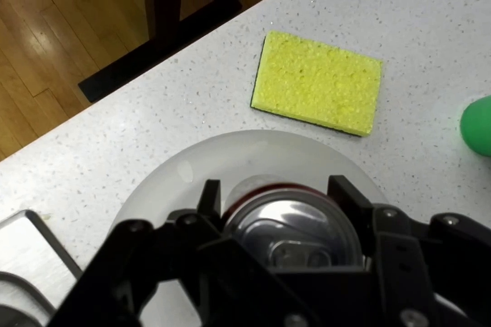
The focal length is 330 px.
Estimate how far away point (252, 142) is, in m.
0.235
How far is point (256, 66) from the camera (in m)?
0.309
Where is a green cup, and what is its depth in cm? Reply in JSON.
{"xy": [481, 115], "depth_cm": 31.1}
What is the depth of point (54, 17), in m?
1.112
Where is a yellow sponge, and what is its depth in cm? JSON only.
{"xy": [318, 80], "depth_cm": 29.9}
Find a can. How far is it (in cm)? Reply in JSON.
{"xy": [288, 223], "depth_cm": 13.4}
